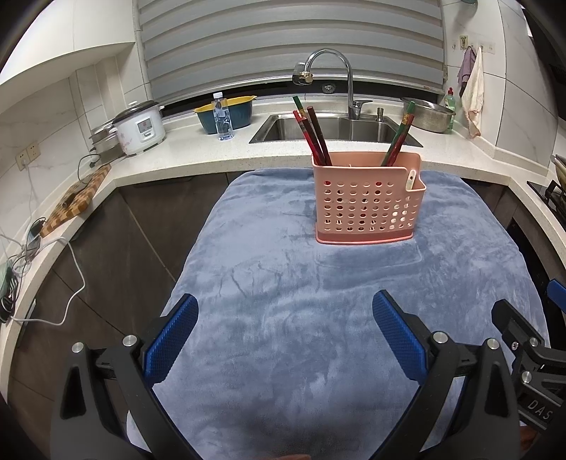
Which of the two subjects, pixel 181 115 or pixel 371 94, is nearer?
pixel 371 94

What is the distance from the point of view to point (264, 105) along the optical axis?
96.7 centimetres

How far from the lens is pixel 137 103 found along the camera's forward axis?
0.957 meters

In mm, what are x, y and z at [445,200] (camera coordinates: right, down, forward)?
(389, -70, 415)

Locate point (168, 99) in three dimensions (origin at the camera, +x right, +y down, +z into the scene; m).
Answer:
(-0.683, -0.771, 0.988)

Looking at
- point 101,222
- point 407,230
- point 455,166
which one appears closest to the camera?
point 407,230

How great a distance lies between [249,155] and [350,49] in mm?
810

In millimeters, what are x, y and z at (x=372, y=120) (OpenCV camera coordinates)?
(406, -500, 848)

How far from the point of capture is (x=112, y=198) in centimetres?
66.5

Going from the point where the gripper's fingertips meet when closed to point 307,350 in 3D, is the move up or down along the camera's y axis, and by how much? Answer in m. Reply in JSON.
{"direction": "down", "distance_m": 0.112}

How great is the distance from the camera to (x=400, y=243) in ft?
1.136

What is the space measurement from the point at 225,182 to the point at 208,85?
74.0 centimetres

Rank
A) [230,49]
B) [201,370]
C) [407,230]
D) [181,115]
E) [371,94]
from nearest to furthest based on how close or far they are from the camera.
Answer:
1. [201,370]
2. [407,230]
3. [230,49]
4. [371,94]
5. [181,115]

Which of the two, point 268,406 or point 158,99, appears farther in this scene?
point 158,99

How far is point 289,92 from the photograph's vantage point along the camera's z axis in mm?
984

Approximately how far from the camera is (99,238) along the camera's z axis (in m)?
0.601

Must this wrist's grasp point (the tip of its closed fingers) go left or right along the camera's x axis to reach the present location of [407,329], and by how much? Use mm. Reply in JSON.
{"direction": "right", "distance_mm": 53}

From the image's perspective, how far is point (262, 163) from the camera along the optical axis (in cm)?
57.6

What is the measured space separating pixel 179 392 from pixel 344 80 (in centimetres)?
124.4

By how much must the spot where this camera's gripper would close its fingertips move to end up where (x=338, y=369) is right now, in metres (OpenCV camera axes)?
(0.065, 0.130, 0.083)

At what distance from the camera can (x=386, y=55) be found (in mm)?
729

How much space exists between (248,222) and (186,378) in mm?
315

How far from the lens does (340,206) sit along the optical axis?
32.8 centimetres

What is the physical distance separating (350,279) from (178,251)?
84.6 centimetres

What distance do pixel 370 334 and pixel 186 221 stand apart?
0.739 metres

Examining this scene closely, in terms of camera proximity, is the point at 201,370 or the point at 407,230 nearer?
the point at 201,370

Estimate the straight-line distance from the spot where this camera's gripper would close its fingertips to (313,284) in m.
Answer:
0.193
